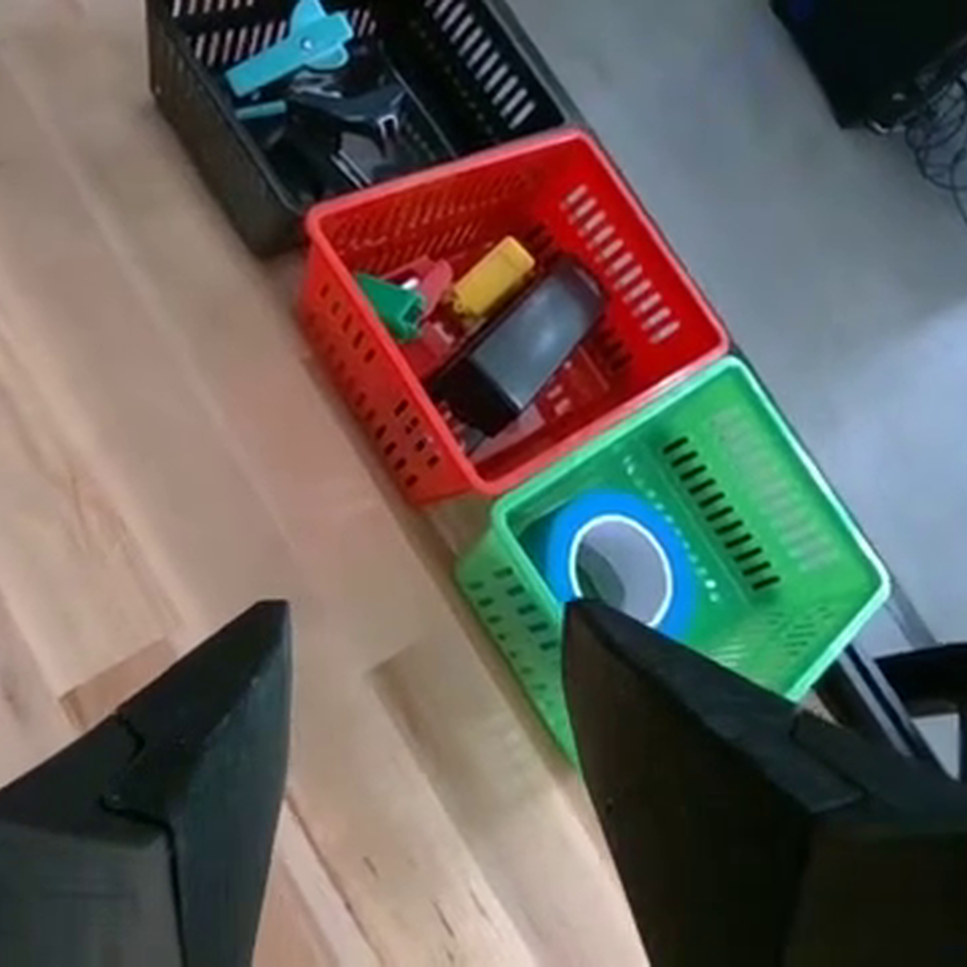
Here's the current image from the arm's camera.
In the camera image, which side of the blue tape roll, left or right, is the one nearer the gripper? left
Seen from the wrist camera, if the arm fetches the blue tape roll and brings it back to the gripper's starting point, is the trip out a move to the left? no
